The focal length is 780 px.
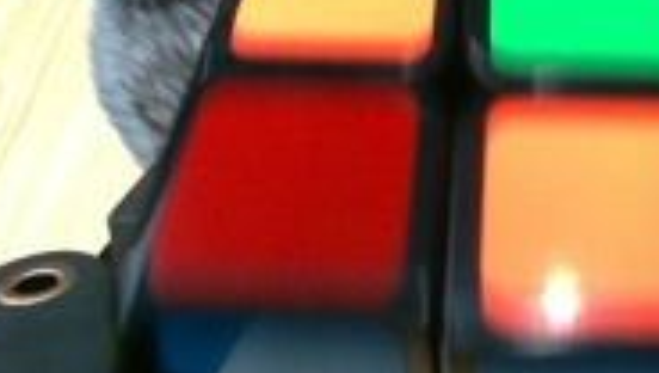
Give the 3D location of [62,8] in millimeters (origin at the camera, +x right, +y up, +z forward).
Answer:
(-104, 71, 330)

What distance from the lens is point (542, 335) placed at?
56mm

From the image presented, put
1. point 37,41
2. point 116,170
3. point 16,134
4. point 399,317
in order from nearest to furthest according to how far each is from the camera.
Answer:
point 399,317 < point 116,170 < point 16,134 < point 37,41

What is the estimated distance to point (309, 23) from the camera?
0.244 feet

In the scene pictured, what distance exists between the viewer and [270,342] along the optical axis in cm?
6.3

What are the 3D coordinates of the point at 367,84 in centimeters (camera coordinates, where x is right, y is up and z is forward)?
(0.4, 0.9, 7.0)

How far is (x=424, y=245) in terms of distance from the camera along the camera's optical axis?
0.200ft

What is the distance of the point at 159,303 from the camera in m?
0.064

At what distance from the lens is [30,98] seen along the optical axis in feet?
1.011

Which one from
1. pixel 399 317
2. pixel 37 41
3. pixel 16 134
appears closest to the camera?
pixel 399 317

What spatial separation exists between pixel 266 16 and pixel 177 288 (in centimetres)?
2.7

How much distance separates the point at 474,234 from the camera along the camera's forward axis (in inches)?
2.40

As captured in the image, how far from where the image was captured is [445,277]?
0.060 metres

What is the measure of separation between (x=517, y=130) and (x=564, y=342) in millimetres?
19

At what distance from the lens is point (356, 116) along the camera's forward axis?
69mm

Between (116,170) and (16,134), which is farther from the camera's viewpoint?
(16,134)

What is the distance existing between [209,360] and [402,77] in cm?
2.9

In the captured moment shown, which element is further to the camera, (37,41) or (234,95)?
(37,41)

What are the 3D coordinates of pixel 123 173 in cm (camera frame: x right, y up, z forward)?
(-6.5, 0.4, 26.8)

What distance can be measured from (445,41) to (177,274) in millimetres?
31
